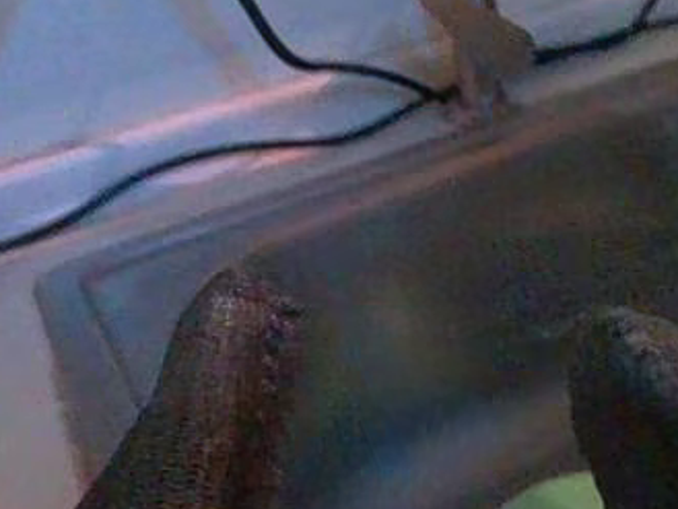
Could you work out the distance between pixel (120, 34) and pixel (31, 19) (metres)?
Around 0.039 metres
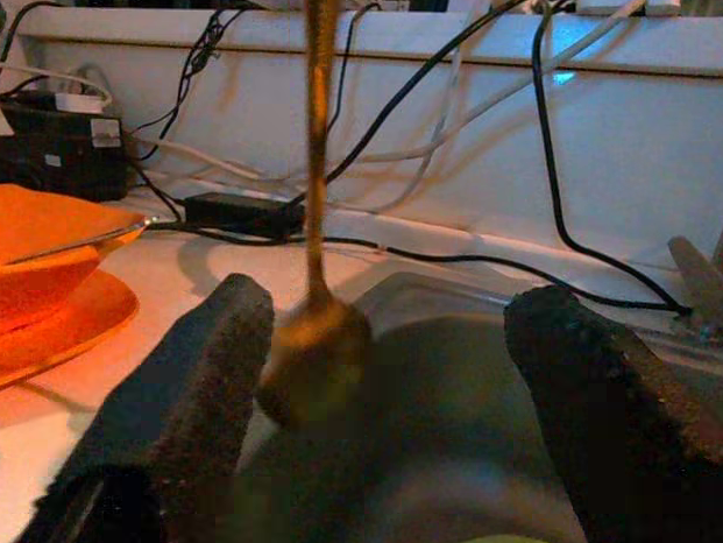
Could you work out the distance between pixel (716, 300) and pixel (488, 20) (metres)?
Around 0.268 metres
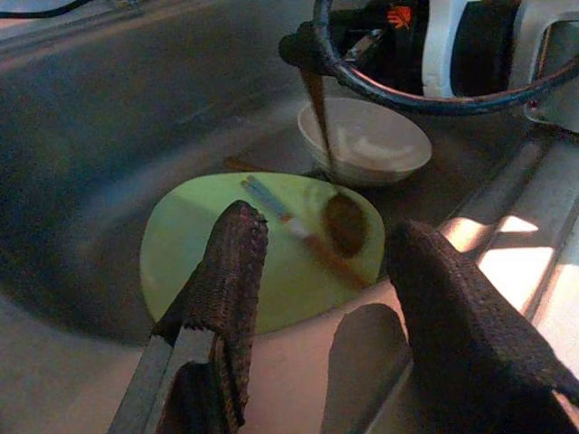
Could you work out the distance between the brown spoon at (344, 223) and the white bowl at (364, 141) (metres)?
Around 0.126 metres
